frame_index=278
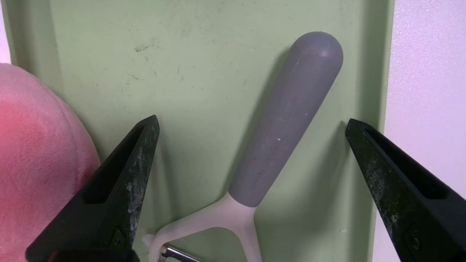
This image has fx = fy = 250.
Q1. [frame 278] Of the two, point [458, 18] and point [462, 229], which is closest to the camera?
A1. Point [462, 229]

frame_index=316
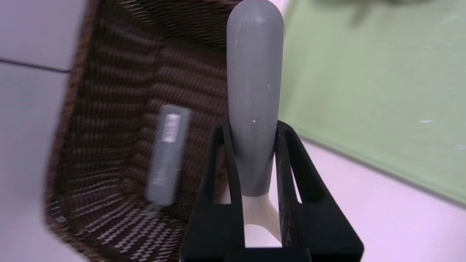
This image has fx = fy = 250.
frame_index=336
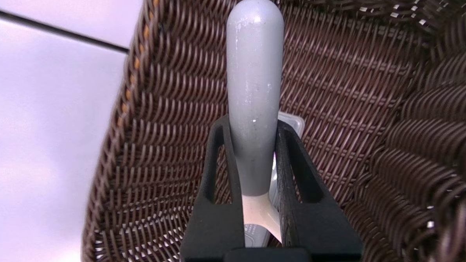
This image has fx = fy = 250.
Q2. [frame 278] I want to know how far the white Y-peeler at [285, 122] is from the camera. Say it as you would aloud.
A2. One hundred ten millimetres

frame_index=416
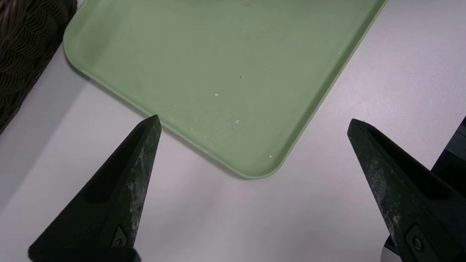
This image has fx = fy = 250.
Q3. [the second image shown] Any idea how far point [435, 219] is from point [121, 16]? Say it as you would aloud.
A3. Three hundred eighty-six millimetres

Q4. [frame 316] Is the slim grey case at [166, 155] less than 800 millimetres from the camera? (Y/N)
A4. Y

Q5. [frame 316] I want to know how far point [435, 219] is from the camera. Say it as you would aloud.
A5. Two hundred forty-four millimetres

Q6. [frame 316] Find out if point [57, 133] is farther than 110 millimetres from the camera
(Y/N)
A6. Y

